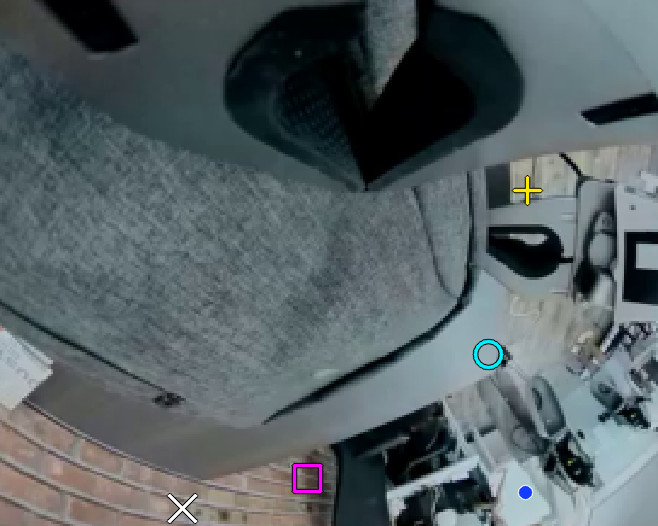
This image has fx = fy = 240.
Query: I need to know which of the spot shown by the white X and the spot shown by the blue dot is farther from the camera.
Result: spot shown by the blue dot
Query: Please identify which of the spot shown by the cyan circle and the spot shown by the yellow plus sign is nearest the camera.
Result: spot shown by the cyan circle
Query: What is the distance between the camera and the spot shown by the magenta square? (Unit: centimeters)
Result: 87.4
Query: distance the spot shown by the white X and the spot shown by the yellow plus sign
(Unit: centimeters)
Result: 176.6
